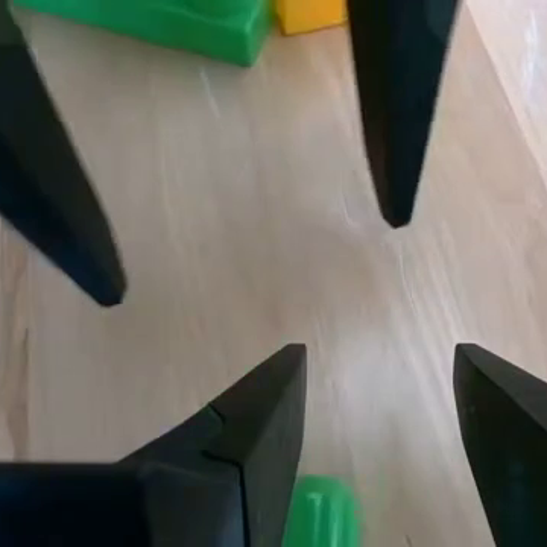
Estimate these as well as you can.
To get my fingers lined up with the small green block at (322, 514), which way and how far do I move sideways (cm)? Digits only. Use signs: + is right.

-1.3

